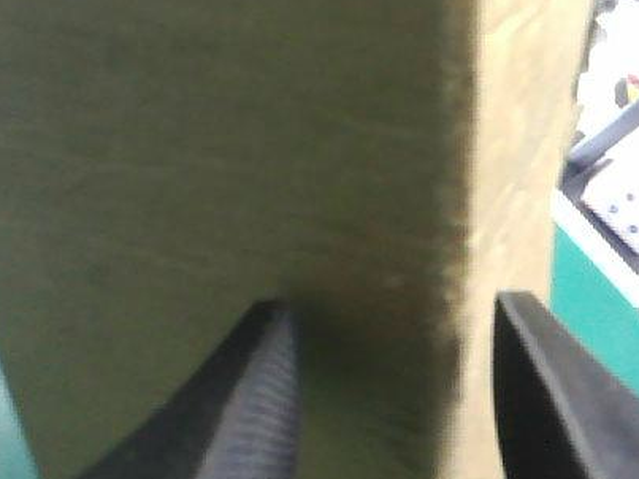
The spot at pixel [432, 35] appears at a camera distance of 3.6 inches.
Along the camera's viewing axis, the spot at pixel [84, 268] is 5.7 inches out.
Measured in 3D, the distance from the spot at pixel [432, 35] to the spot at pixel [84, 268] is 3.2 inches.
